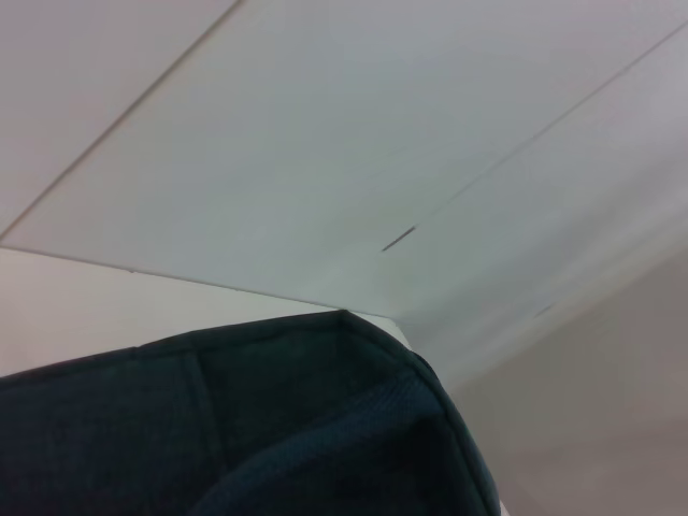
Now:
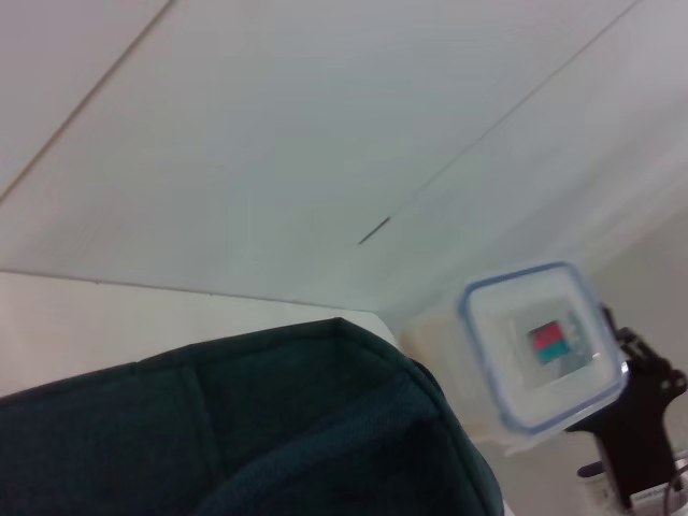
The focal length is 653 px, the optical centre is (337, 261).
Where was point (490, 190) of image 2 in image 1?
[513, 205]
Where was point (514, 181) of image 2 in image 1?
[537, 197]
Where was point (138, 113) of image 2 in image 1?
[181, 111]
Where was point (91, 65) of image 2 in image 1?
[143, 63]
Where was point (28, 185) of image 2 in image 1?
[72, 173]
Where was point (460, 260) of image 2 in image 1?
[478, 272]
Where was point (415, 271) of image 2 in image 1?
[432, 280]
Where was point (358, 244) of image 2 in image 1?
[379, 250]
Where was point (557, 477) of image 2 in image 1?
[559, 496]
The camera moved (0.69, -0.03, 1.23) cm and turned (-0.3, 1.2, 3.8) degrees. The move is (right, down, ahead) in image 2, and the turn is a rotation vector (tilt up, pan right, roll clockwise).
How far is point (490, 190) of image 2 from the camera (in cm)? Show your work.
Match in image 1: (513, 205)
Lens distortion: small
With the camera's turn undone = (513, 205) rotated by (0.3, -1.2, -3.8) degrees = (494, 191)
Disparity in x = 494 - 490 = 4 px, too small to triangulate
Depth ≈ 75.1 cm
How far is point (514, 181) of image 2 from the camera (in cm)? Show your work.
Match in image 1: (537, 197)
Lens distortion: small
With the camera's turn undone = (537, 197) rotated by (0.3, -1.2, -3.8) degrees = (517, 181)
Disparity in x = 517 - 514 = 3 px, too small to triangulate
Depth ≈ 76.4 cm
